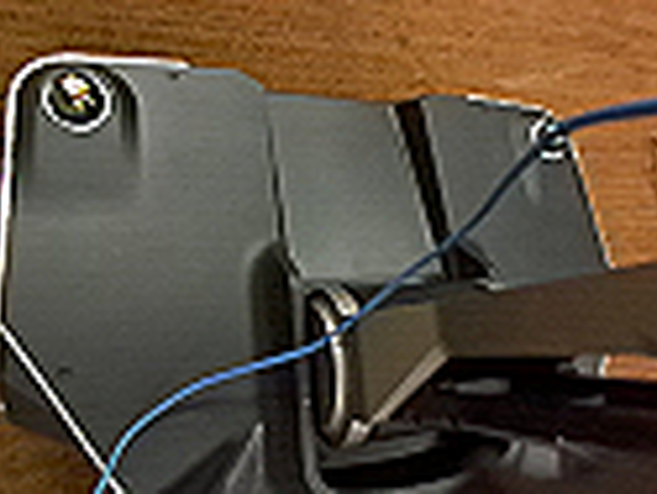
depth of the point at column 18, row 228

Looks like 37.6 cm.

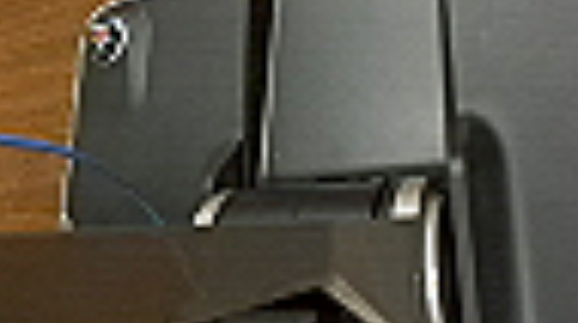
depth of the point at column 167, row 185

Looks like 53.6 cm.

